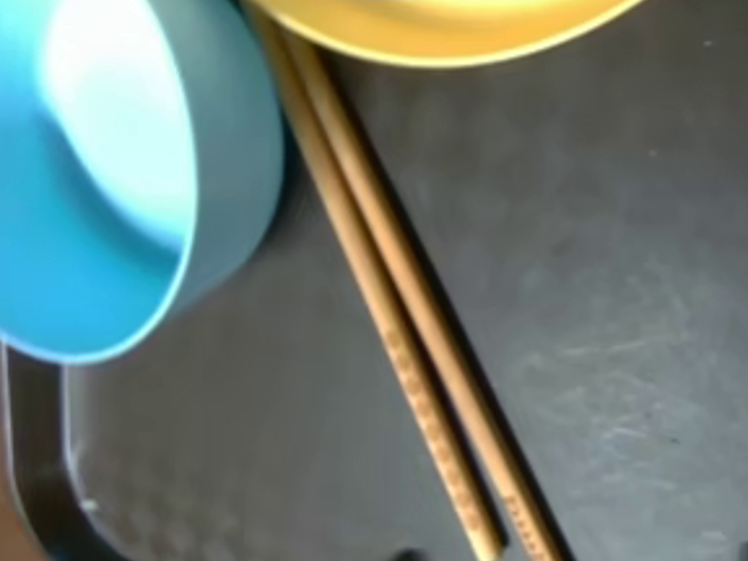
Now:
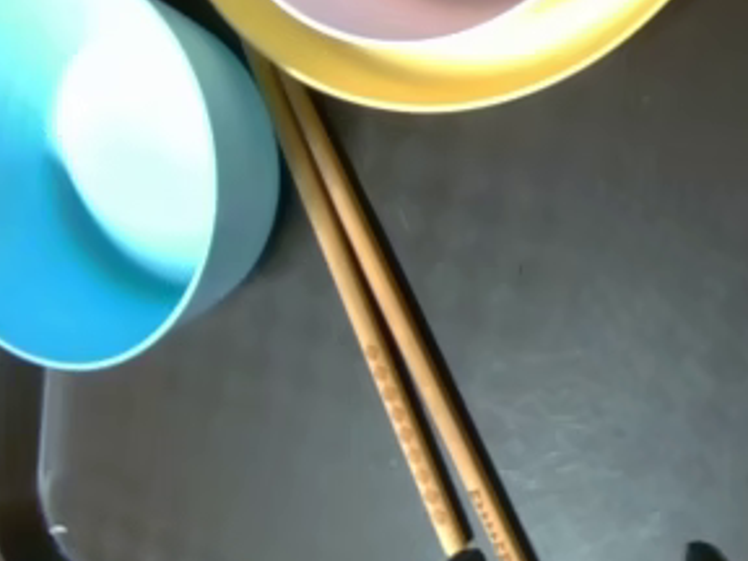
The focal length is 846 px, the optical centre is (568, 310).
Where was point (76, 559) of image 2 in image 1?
[108, 536]
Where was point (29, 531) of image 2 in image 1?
[60, 505]
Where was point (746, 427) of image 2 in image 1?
out of view
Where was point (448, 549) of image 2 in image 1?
[479, 556]
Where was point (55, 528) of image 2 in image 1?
[86, 503]
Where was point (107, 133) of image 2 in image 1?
[101, 88]
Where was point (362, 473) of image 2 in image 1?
[389, 468]
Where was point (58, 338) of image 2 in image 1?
[54, 324]
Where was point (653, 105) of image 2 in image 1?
[717, 50]
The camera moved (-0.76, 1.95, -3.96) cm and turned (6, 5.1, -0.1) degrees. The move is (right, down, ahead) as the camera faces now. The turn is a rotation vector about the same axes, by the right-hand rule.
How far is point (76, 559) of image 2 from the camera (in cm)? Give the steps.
Same point in image 1: (108, 536)
Lens distortion: small
With the camera's turn undone = (108, 536) rotated by (-6, -5.1, 0.1) degrees = (-14, 649)
Disparity in x = -14 - 76 = -90 px
Pixels from centre = -14 - 568 = -582 px
Depth = (focal length * move right - pixels from centre * move ahead) / disparity = (846 * (-0.76) - (-582) * (-3.96)) / (-90) = (-642.96 - 2304.72) / (-90) = -2947.68 / (-90) = 32.8 cm
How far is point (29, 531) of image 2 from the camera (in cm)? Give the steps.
Same point in image 1: (60, 505)
Lens distortion: small
With the camera's turn undone = (60, 505) rotated by (-6, -5.1, 0.1) degrees = (-68, 615)
Disparity in x = -68 - 29 = -97 px
Pixels from centre = -68 - 568 = -636 px
Depth = (focal length * move right - pixels from centre * move ahead) / disparity = (846 * (-0.76) - (-636) * (-3.96)) / (-97) = (-642.96 - 2518.56) / (-97) = -3161.52 / (-97) = 32.6 cm
